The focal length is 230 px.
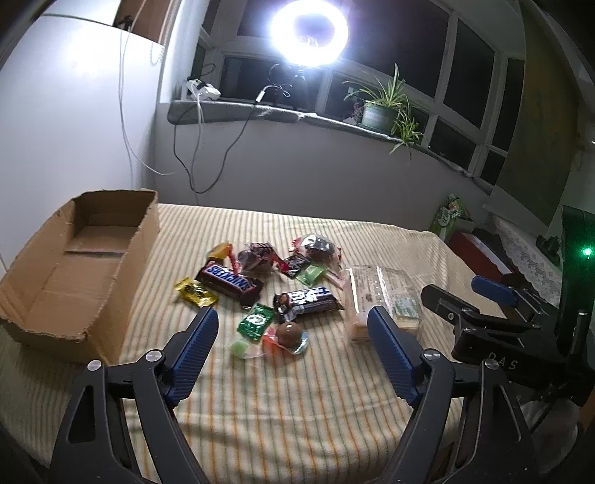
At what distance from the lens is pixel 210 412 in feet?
0.454

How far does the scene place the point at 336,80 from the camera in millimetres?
1154

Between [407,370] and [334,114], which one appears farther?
[334,114]

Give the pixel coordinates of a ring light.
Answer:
(309,31)

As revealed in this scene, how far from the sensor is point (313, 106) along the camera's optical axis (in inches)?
49.49

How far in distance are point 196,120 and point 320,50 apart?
1.649 ft

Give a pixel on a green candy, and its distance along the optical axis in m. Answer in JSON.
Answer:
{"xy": [256, 321], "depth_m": 0.226}

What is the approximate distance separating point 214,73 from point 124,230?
1277 millimetres

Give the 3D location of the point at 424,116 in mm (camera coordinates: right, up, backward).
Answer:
(1009, 1004, -1332)

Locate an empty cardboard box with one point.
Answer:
[74, 256]

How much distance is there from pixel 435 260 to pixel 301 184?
501 mm

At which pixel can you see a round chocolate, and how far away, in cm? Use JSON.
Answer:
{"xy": [288, 332], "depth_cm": 21.0}

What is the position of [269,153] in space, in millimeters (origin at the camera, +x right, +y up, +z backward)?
(-75, 299, -684)

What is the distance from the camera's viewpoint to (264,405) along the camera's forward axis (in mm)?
156

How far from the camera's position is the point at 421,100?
123.8 cm

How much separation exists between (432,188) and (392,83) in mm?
472

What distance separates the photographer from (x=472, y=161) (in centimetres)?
154.1

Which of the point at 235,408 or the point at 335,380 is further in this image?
the point at 335,380

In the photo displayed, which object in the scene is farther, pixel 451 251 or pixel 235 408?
pixel 451 251

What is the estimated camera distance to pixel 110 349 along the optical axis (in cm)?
13.2

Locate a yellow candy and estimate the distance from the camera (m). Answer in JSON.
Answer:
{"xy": [195, 292], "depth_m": 0.235}

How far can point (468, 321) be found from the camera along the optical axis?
0.104m
